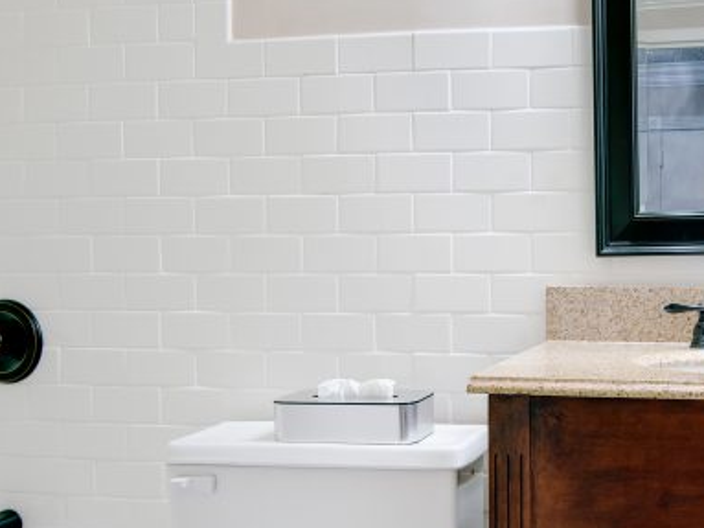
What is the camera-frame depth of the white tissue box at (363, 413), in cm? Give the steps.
Opposite edges: (273, 416), (433, 416)
Real span across the line of sight ≈ 28.2 cm
Span in pixels = 433 - 273 = 160 px
Focal length ≈ 990 px
Distance from the camera = focal length * real span / span in pixels = 990 * 28.2 / 160 = 174.5 cm
